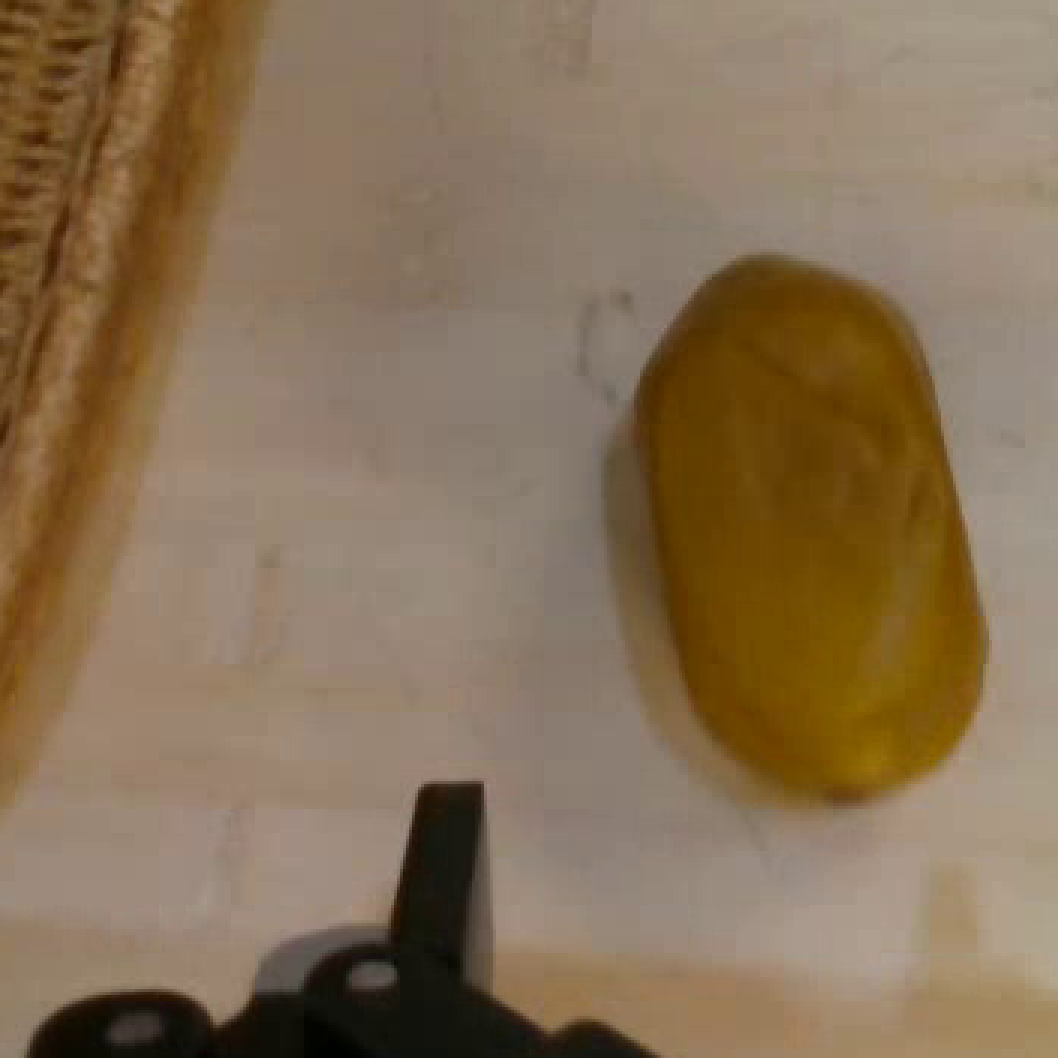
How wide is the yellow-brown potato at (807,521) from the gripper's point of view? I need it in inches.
Looks like 1.9 in.
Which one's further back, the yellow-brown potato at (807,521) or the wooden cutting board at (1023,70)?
The wooden cutting board is deeper.
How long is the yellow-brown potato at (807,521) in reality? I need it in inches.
It's 3.6 in long.
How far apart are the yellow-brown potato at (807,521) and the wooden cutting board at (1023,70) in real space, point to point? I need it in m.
Roughly 0.123 m.
